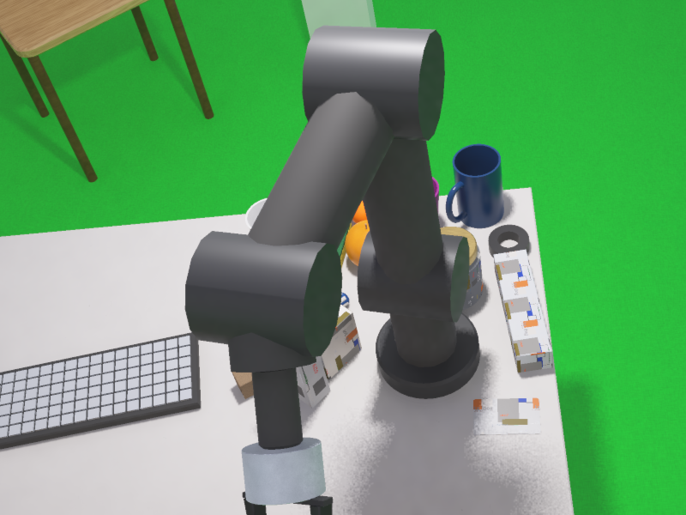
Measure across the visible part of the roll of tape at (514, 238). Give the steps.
True size ≈ 6.0 cm
Edge pixels: (488, 242), (529, 237)
Size in pixels = √((529 − 488)² + (242 − 237)²) = 41 px
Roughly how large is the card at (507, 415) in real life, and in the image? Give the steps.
True size ≈ 8.5 cm
Edge pixels: (473, 417), (539, 415)
Size in pixels = √((539 − 473)² + (417 − 415)²) = 66 px
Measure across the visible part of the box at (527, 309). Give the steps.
True size ≈ 4.9 cm
Edge pixels: (505, 315), (540, 307)
Size in pixels = √((540 − 505)² + (315 − 307)²) = 36 px
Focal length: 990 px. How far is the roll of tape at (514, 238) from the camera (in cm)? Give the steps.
Distance from the camera = focal length × true size ÷ size in pixels = 990 × 6.0 ÷ 41 = 144.9 cm
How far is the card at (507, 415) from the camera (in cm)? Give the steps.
Distance from the camera = focal length × true size ÷ size in pixels = 990 × 8.5 ÷ 66 = 127.5 cm
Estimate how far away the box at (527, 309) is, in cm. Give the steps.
Distance from the camera = focal length × true size ÷ size in pixels = 990 × 4.9 ÷ 36 = 134.8 cm
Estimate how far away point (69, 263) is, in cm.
161.2
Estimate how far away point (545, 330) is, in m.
1.321
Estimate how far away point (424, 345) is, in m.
1.283
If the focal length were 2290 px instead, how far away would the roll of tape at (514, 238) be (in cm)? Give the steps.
Distance from the camera = focal length × true size ÷ size in pixels = 2290 × 6.0 ÷ 41 = 335.1 cm
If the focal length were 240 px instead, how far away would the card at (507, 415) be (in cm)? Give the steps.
Distance from the camera = focal length × true size ÷ size in pixels = 240 × 8.5 ÷ 66 = 30.9 cm
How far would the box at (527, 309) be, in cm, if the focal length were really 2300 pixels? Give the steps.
Distance from the camera = focal length × true size ÷ size in pixels = 2300 × 4.9 ÷ 36 = 313.1 cm
